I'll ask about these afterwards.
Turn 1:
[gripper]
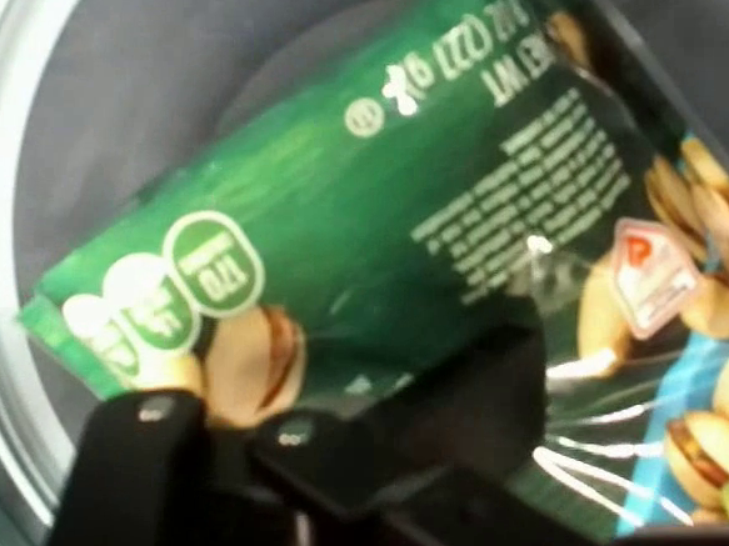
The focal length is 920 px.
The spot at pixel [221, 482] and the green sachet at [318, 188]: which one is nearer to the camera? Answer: the spot at pixel [221, 482]
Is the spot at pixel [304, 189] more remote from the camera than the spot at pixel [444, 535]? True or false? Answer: true
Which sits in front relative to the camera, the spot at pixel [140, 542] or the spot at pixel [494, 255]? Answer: the spot at pixel [140, 542]
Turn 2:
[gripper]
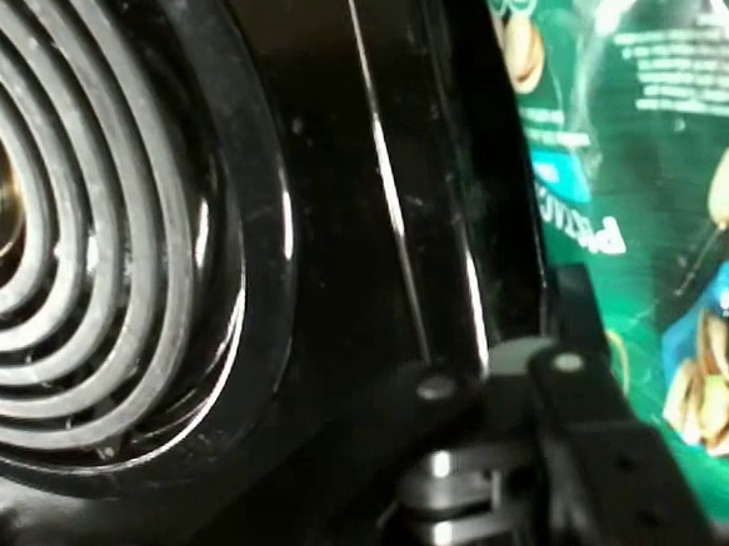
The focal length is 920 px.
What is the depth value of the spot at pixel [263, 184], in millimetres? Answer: about 230 millimeters
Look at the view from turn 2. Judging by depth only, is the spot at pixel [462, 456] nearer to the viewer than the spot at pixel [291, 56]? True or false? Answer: true
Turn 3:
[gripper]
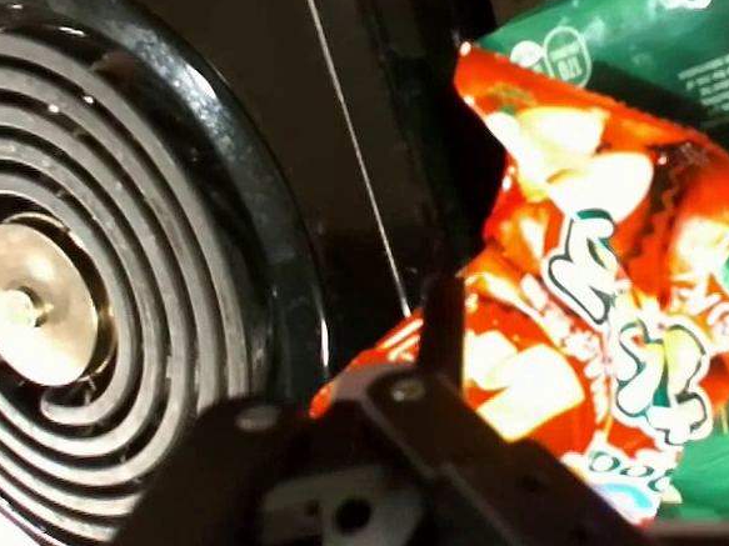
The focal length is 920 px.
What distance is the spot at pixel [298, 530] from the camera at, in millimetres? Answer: about 116 millimeters
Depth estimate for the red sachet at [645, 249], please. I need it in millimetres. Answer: about 189 millimeters
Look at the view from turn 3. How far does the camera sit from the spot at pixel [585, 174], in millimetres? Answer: about 189 millimeters
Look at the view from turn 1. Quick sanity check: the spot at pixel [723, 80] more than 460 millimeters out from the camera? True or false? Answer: false
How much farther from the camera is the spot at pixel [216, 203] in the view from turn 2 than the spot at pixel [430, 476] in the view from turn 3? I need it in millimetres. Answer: 138 millimeters
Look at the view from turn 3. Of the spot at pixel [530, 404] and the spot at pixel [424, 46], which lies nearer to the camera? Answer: the spot at pixel [530, 404]
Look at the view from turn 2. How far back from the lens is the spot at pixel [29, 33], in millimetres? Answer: about 236 millimeters
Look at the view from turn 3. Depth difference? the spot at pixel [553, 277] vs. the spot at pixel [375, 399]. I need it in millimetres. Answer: about 80 millimeters
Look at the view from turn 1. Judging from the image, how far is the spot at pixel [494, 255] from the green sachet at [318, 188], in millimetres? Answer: about 30 millimeters
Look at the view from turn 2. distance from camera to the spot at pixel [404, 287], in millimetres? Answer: about 224 millimeters
